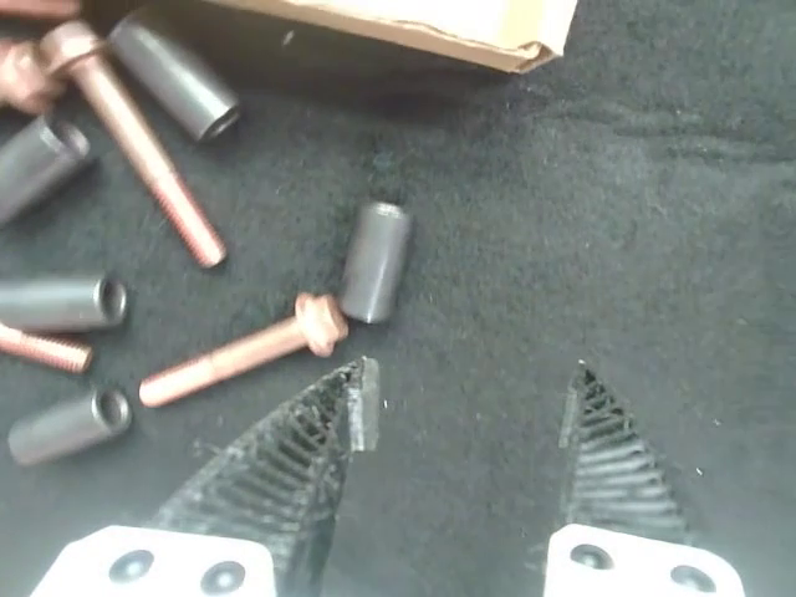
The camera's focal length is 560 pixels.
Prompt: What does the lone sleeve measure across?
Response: 18 mm

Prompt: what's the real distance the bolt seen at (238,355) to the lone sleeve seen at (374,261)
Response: 55 mm

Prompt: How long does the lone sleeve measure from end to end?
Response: 39 mm

